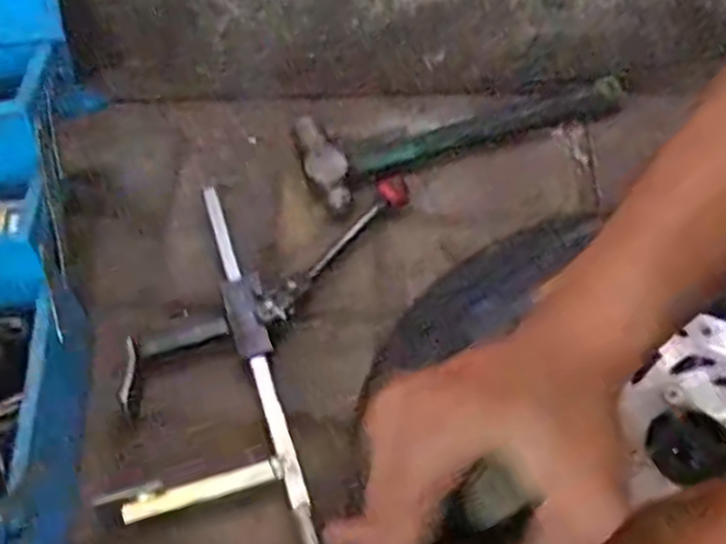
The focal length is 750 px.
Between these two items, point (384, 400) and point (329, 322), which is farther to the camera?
point (329, 322)

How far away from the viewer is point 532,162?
77.1 centimetres

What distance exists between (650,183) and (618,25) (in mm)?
461

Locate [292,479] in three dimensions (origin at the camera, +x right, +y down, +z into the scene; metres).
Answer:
(-0.054, 0.160, 0.582)

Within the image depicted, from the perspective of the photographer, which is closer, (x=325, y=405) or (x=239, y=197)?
(x=325, y=405)

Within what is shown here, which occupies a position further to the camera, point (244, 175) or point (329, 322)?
point (244, 175)

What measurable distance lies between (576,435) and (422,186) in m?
0.474

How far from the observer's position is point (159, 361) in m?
0.613

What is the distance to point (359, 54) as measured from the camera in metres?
0.750

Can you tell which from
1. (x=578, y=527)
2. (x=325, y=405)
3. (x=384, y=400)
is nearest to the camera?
(x=578, y=527)

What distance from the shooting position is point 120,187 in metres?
0.688

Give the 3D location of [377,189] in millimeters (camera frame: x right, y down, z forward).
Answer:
(14, -80, 723)

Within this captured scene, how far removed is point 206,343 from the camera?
0.634m

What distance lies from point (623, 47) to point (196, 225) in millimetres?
465

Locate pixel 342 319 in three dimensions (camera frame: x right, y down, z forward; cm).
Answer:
(-1.9, 4.2, 68.0)

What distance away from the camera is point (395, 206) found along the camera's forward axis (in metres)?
0.727

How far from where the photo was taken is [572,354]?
0.319 metres

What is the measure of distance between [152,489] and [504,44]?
1.723 ft

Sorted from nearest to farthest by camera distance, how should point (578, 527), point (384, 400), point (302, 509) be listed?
1. point (578, 527)
2. point (384, 400)
3. point (302, 509)

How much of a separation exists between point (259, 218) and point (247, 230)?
0.072ft

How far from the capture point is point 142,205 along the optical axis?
2.320 ft

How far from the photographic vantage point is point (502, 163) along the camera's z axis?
2.511 feet

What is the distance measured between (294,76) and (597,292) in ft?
1.630
